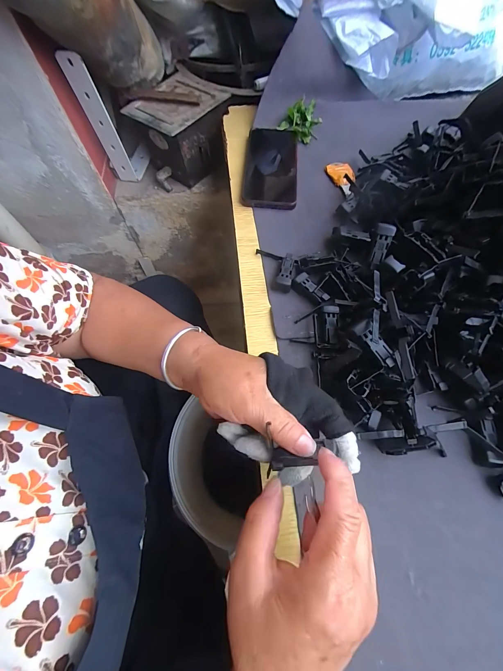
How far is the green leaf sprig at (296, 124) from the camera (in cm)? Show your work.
Edges: (314, 100), (294, 134)
Actual span ≈ 6.5 cm
Apparent span = sqrt((314 - 294)^2 + (134 - 100)^2) = 39 px
Focal length ≈ 280 px
Depth = focal length * actual span / apparent span = 280 * 6.5 / 39 = 46.7 cm
